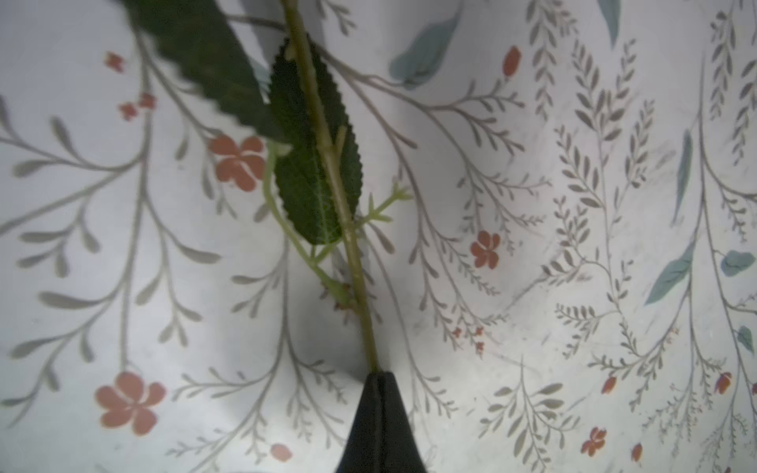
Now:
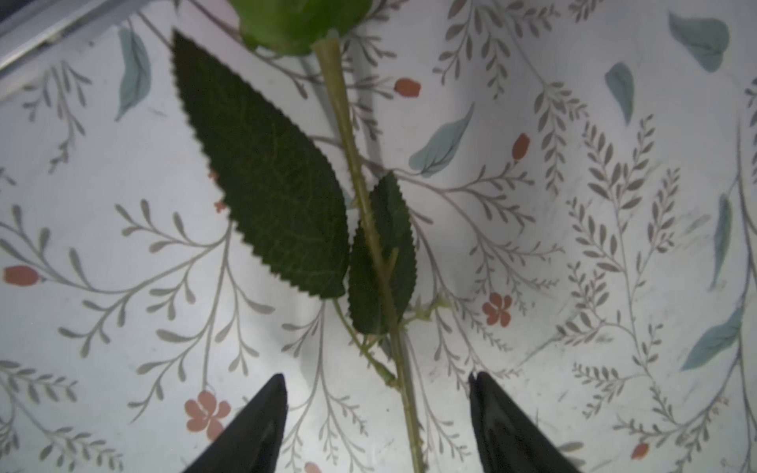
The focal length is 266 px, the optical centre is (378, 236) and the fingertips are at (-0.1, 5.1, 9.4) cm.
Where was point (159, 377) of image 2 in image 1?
[50, 359]
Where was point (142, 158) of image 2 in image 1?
out of view
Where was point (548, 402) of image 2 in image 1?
[532, 346]
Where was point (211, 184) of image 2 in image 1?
[113, 77]
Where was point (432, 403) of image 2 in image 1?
[418, 359]
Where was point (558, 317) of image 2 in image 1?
[543, 256]
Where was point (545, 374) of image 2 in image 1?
[530, 317]
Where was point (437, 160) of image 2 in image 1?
[421, 69]
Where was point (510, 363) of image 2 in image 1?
[497, 308]
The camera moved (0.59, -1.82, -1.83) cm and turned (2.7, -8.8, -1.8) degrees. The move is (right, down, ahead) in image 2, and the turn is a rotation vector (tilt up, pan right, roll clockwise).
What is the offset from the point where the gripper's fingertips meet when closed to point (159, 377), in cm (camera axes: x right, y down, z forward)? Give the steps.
In image 1: (50, 359)
Lens distortion: small, but non-square pixels can throw off triangulation
Depth by eye: about 10.3 cm
Right of the camera: about -8.5 cm
Down from the camera: about 5.1 cm
From the fingertips = (right, down, depth) - fingertips = (-8.5, 5.1, 10.3) - (-0.1, 5.1, 9.4) = (-8.4, 0.0, 0.9) cm
Between the fingers? no
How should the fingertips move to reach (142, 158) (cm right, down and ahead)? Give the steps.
In image 1: out of view, so can't triangulate
Depth by eye: about 9.3 cm
Right of the camera = (x - centre x) * depth / focal length = (142 - 378) * 9.3 / 266 = -8.3 cm
Down from the camera = (y - centre y) * depth / focal length = (158 - 236) * 9.3 / 266 = -2.7 cm
From the fingertips = (right, down, depth) - fingertips = (-8.3, -2.7, 9.3) - (-0.1, 5.1, 9.4) = (-8.2, -7.8, -0.1) cm
Between the fingers? no
